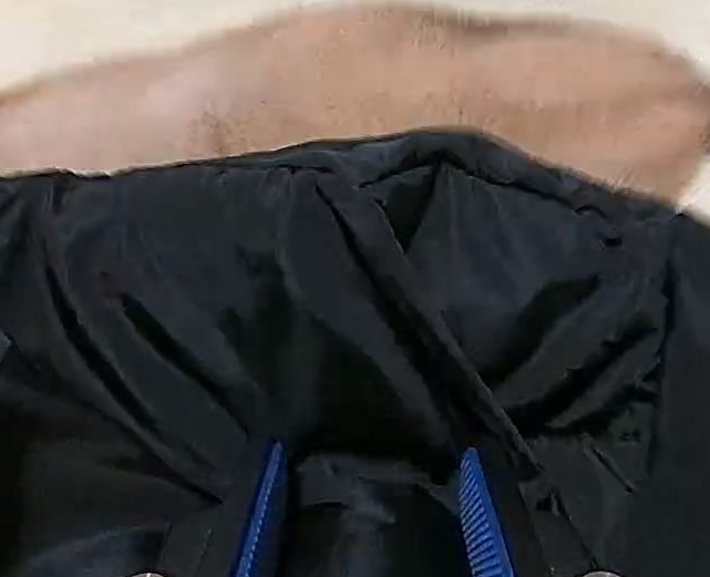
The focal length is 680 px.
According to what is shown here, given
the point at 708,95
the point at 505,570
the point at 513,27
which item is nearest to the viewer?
the point at 505,570

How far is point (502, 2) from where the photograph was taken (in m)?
0.21

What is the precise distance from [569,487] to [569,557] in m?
0.04

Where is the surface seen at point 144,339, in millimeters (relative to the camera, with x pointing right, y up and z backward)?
(-42, -10, -130)

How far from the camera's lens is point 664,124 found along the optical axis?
0.17 m

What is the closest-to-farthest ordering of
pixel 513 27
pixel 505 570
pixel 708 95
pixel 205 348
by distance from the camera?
pixel 505 570
pixel 205 348
pixel 708 95
pixel 513 27

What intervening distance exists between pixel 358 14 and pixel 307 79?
3.3 cm

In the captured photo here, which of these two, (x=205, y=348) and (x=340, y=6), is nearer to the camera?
(x=205, y=348)

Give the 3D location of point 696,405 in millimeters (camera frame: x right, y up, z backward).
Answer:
(63, -22, -114)

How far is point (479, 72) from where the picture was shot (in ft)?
0.63

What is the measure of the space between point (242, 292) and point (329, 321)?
0.063 ft

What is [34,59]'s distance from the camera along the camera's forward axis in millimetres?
252

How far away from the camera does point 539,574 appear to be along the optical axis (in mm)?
78

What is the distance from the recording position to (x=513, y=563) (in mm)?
81

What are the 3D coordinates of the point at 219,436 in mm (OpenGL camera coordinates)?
(-26, -28, -125)

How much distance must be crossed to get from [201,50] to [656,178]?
153 mm

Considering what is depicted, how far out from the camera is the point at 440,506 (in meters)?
0.11

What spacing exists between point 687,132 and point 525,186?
67 mm

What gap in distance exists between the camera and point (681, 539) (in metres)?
0.10

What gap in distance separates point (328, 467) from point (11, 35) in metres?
0.26

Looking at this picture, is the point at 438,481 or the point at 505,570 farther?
the point at 438,481

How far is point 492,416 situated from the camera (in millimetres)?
115

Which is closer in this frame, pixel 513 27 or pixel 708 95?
pixel 708 95
